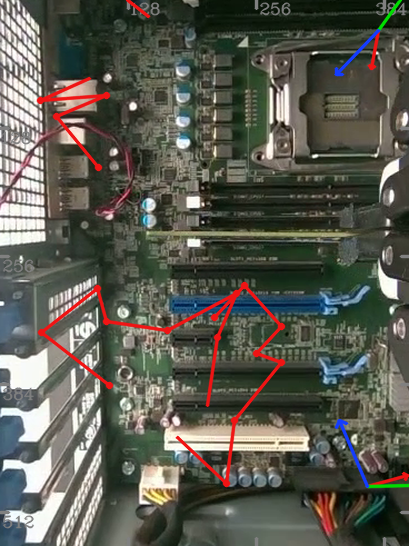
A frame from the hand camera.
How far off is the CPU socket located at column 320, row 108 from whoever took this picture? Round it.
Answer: Approximately 10 inches.
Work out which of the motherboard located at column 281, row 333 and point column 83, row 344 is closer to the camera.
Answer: Going with point column 83, row 344.
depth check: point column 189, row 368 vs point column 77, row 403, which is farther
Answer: It would be point column 189, row 368.
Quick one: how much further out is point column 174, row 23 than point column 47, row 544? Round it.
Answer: I'd say 3 inches.
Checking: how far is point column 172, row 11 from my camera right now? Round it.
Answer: 10 inches.
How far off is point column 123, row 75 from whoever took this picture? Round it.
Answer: It's 10 inches away.
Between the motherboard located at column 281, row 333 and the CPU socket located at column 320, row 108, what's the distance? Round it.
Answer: I'd say 5 inches.
